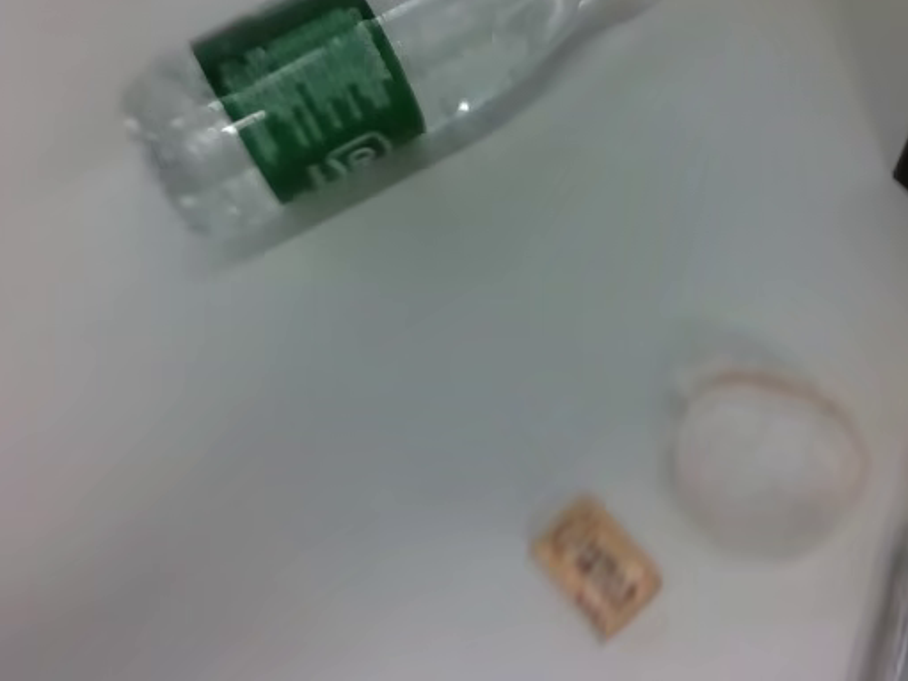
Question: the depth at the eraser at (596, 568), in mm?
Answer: 305 millimeters.

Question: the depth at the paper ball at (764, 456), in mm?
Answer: 313 millimeters.

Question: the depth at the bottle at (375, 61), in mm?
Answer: 336 millimeters.

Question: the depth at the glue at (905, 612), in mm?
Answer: 292 millimeters.

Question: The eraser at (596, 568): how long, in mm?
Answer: 35 millimeters.

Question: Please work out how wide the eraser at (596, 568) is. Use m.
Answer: 0.024 meters.

